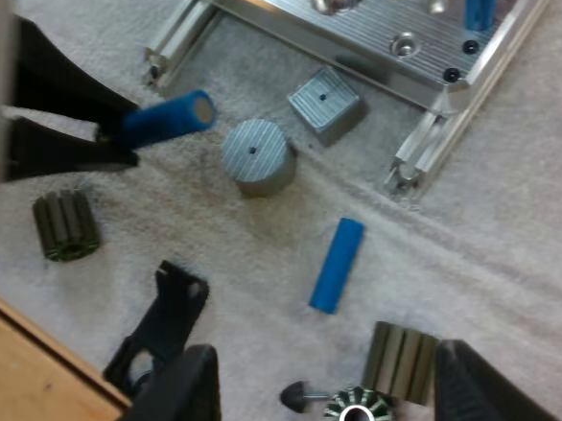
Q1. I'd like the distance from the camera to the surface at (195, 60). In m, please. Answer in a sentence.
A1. Measured from the camera, the surface at (195, 60) is 0.488 metres away.

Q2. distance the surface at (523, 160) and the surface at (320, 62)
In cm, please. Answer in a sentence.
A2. A straight line from the surface at (523, 160) to the surface at (320, 62) would be 16.8 centimetres long.

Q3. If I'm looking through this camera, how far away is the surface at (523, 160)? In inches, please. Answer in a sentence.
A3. The surface at (523, 160) appears at a camera distance of 15.4 inches.

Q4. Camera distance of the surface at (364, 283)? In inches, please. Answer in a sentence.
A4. The surface at (364, 283) has a depth from the camera of 15.4 inches.

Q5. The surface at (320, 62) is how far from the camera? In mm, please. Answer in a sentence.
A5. The surface at (320, 62) appears at a camera distance of 455 millimetres.

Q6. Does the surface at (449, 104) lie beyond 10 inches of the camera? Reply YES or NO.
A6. YES

